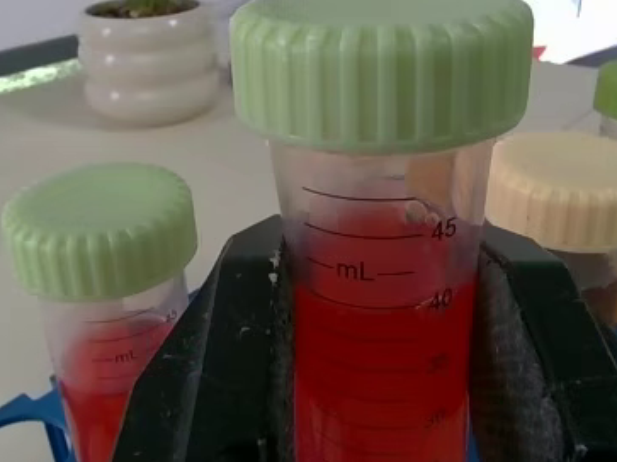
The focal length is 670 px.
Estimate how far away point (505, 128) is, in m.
0.068
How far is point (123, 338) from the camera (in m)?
0.126
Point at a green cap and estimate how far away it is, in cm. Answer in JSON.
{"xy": [371, 67], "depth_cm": 6.1}
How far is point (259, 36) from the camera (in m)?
0.065
